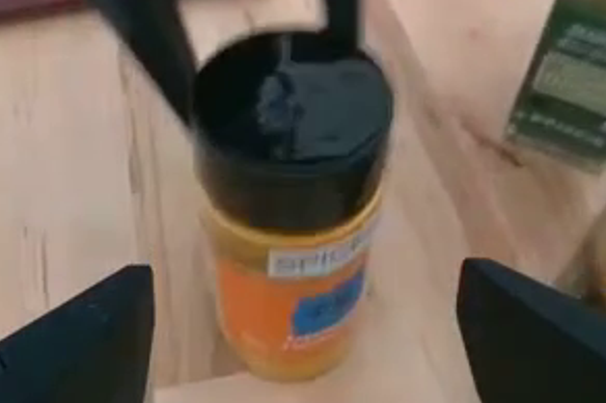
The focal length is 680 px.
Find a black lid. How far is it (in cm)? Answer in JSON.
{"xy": [293, 92], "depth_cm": 14.9}
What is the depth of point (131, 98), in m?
0.295
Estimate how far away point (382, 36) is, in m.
0.314
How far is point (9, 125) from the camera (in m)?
0.287
